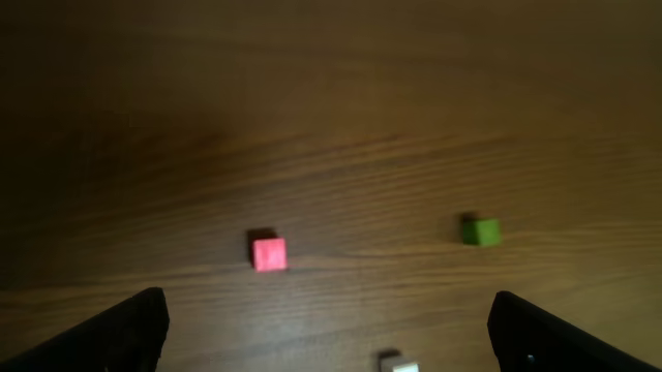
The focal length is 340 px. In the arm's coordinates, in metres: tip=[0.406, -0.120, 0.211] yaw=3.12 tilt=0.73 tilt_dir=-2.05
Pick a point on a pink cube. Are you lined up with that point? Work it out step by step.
Pink cube: at (270, 252)
Where the gripper would land if lowered straight down: (249, 265)
Gap right in the image ≈ 0.016 m
Gap up in the image ≈ 0.012 m
Image right, in the arm's axes = (cos(yaw), sin(yaw)) = (cos(3.12), sin(3.12)) = (-1.000, 0.022)
Image up, in the arm's axes = (-sin(yaw), cos(yaw)) = (-0.022, -1.000)
Move = gap right · image right + gap up · image up = 0.016 · (-1.000, 0.022) + 0.012 · (-0.022, -1.000) = (-0.016, -0.012) m
Goal = tip + move = (0.406, -0.120) + (-0.016, -0.012) = (0.390, -0.132) m
Distance to move = √((-0.016)² + (-0.012)²) = 0.02000 m
Lined up (within 0.02 m)? 0.02000 ≥ 0.02, so no
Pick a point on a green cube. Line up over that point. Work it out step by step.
Green cube: at (481, 230)
Where the gripper would land if lowered straight down: (249, 265)
Gap right in the image ≈ 0.240 m
Gap up in the image ≈ 0.038 m
Image right, in the arm's axes = (cos(yaw), sin(yaw)) = (cos(3.12), sin(3.12)) = (-1.000, 0.022)
Image up, in the arm's axes = (-sin(yaw), cos(yaw)) = (-0.022, -1.000)
Move = gap right · image right + gap up · image up = 0.240 · (-1.000, 0.022) + 0.038 · (-0.022, -1.000) = (-0.241, -0.033) m
Goal = tip + move = (0.406, -0.120) + (-0.241, -0.033) = (0.165, -0.153) m
Distance to move = √((-0.241)² + (-0.033)²) = 0.243 m
Lined up to begin with (within 0.02 m)? 0.243 ≥ 0.02, so no
